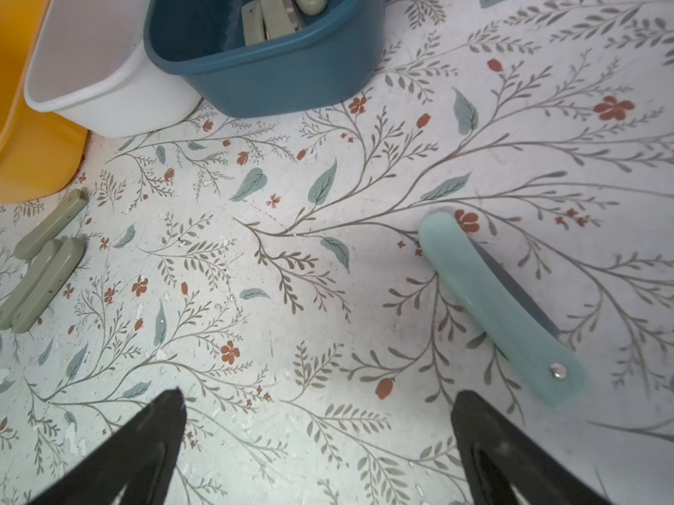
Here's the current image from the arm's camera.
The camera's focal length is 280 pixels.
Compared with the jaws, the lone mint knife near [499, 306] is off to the right.
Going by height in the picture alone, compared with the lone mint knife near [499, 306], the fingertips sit lower.
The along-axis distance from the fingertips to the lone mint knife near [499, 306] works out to 4.9 cm.
